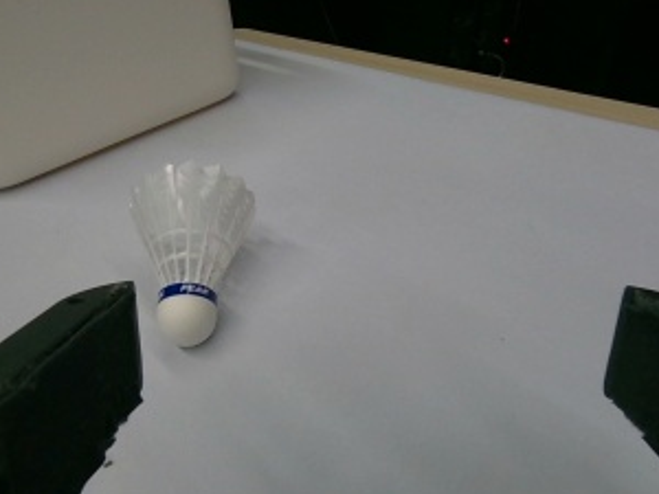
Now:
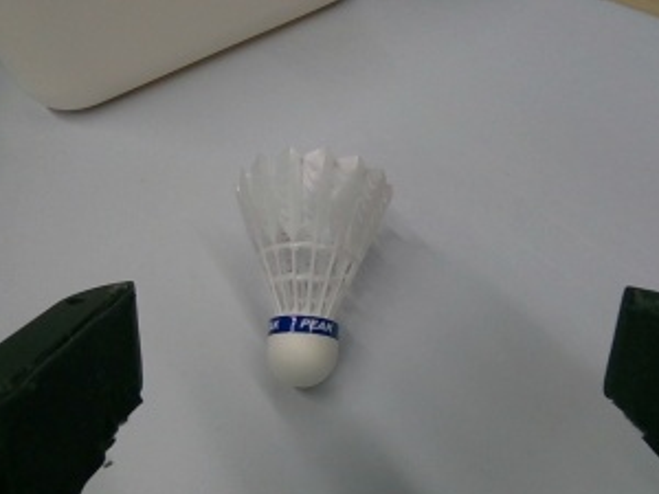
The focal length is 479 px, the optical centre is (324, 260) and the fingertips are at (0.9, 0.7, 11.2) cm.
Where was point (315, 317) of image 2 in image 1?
[193, 283]
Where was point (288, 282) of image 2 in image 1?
[171, 261]
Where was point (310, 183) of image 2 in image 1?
[182, 185]
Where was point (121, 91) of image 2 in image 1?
[40, 172]
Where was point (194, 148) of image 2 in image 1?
[103, 204]
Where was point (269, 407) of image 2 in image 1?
[162, 368]
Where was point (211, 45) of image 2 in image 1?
[120, 132]
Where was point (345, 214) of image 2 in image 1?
[212, 207]
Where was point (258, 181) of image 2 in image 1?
[143, 191]
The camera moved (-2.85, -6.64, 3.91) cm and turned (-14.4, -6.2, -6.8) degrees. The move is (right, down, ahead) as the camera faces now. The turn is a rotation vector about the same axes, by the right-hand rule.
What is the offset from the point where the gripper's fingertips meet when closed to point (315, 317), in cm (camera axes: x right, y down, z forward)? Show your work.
In image 1: (193, 283)
Lens distortion: small
With the camera's turn undone = (193, 283) rotated by (14.4, 6.2, 6.8) degrees = (250, 149)
Parallax in y = 149 - 317 = -168 px
Pixels from centre = 149 - 260 = -111 px
Depth = (focal length · move down - pixels from centre · move ahead) / parallax = (479 · (-6.64) - (-111) · 3.91) / (-168) = (-3180.56 - (-434.01)) / (-168) = -2746.55 / (-168) = 16.3 cm
Right of the camera = (x - centre x) · depth / focal length = (315 - 324) · 16.3 / 479 = -0.3 cm
Down from the camera = (y - centre y) · depth / focal length = (317 - 260) · 16.3 / 479 = 1.9 cm
From the fingertips = (right, down, depth) - fingertips = (-0.3, 1.9, 16.3) - (0.9, 0.7, 11.2) = (-1.2, 1.2, 5.1) cm
If I closed now, would that point be between the fingertips? no
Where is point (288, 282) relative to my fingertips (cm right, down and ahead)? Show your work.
In image 1: (171, 261)
Lens distortion: small
With the camera's turn undone = (171, 261) rotated by (14.4, 6.2, 6.8) degrees = (230, 124)
Parallax in y = 124 - 282 = -158 px
Pixels from centre = 124 - 260 = -136 px
Depth = (focal length · move down - pixels from centre · move ahead) / parallax = (479 · (-6.64) - (-136) · 3.91) / (-158) = (-3180.56 - (-531.76)) / (-158) = -2648.8 / (-158) = 16.8 cm
Right of the camera = (x - centre x) · depth / focal length = (288 - 324) · 16.8 / 479 = -1.3 cm
Down from the camera = (y - centre y) · depth / focal length = (282 - 260) · 16.8 / 479 = 0.8 cm
From the fingertips = (right, down, depth) - fingertips = (-1.3, 0.8, 16.8) - (0.9, 0.7, 11.2) = (-2.2, 0.1, 5.6) cm
If I closed now, would that point be between the fingertips? no
